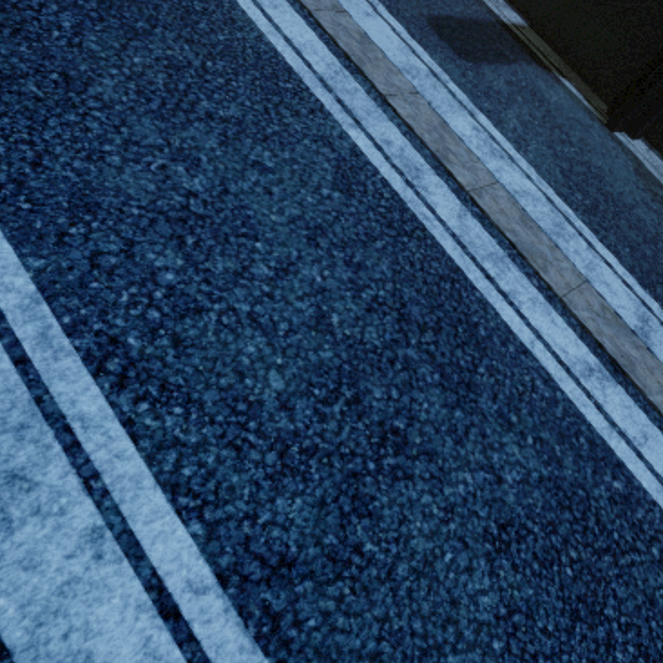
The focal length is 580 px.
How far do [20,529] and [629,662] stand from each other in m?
3.10

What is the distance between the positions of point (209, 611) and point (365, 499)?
924mm

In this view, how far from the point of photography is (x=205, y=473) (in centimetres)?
268

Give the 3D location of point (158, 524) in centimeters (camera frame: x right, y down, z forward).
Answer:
(-71, 80, 247)

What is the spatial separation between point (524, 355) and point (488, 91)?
155 inches

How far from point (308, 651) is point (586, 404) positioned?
2.75 m

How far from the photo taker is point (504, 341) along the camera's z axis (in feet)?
13.7

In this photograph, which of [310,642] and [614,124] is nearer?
[310,642]

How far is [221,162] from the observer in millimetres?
3911

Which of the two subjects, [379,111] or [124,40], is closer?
[124,40]

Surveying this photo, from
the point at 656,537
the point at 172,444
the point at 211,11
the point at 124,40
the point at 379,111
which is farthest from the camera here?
the point at 379,111

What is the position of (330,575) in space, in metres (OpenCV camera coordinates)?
(0.00, 1.11, 2.67)

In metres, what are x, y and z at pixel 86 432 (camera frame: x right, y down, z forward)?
(-1.05, 0.43, 2.56)

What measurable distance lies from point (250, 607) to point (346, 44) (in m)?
5.14

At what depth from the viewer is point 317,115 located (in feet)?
15.6

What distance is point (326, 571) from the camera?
8.76ft

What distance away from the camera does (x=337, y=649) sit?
250 centimetres

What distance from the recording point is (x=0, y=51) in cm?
358

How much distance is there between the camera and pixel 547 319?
4.59 meters

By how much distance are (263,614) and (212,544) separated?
0.36m

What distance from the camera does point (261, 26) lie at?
203 inches

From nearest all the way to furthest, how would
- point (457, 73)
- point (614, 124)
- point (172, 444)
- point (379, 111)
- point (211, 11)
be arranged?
point (172, 444) → point (211, 11) → point (379, 111) → point (457, 73) → point (614, 124)

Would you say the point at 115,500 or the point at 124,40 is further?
the point at 124,40
